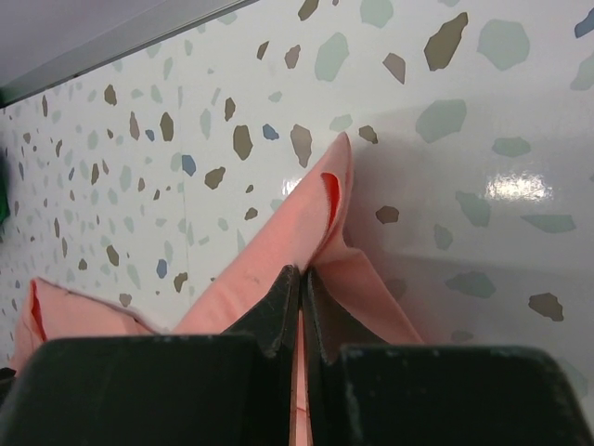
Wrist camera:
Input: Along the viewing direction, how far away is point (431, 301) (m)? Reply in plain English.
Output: From the lens, point (431, 301) is about 0.149m away.
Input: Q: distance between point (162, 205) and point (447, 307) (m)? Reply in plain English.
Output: The direct distance between point (162, 205) and point (447, 307) works out to 0.194m.
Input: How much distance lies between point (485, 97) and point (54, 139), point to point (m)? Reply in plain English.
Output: The segment joining point (485, 97) and point (54, 139) has a length of 0.376m.
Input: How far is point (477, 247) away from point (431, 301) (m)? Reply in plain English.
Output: The vector from point (477, 247) to point (431, 301) has a length of 0.029m.
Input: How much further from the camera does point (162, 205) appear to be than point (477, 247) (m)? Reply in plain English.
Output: Relative to the camera, point (162, 205) is deeper than point (477, 247) by 0.116m.
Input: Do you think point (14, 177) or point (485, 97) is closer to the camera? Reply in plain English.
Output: Of point (14, 177) and point (485, 97), nearest the camera position is point (485, 97).
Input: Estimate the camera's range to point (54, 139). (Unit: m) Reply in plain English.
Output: Measured from the camera, point (54, 139) is 0.346m away.
